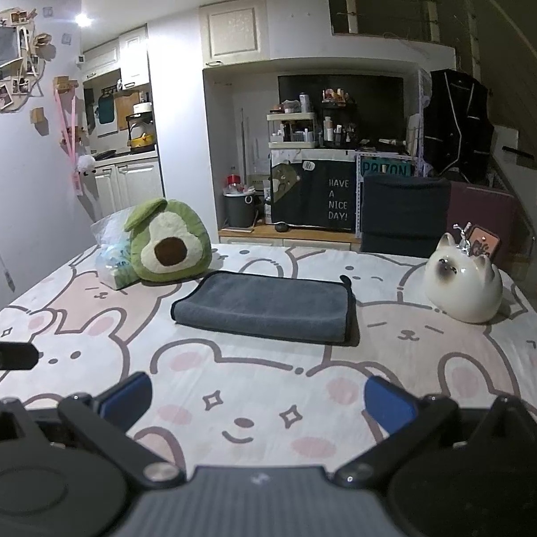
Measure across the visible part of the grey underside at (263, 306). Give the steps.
Real size ≈ 28.6 cm
Opposite edges: (186, 299), (347, 314)
Size in pixels = √((347 - 186)² + (314 - 299)²) = 162 px
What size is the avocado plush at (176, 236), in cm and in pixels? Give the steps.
Real size ≈ 17.1 cm
Opposite edges: (130, 246), (207, 231)
Size in pixels = √((207 - 130)² + (246 - 231)²) = 78 px
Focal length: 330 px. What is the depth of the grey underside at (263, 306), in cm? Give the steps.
Depth = focal length · real size / size in pixels = 330 · 28.6 / 162 = 58.3 cm
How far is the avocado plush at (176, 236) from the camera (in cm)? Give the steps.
Depth = focal length · real size / size in pixels = 330 · 17.1 / 78 = 72.3 cm
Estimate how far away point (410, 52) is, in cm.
142.0
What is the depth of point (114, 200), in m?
2.615
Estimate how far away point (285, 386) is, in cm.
42.2
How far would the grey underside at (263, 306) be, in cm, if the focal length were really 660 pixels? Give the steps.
Depth = focal length · real size / size in pixels = 660 · 28.6 / 162 = 116.5 cm
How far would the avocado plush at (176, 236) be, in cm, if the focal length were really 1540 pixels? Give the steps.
Depth = focal length · real size / size in pixels = 1540 · 17.1 / 78 = 337.6 cm
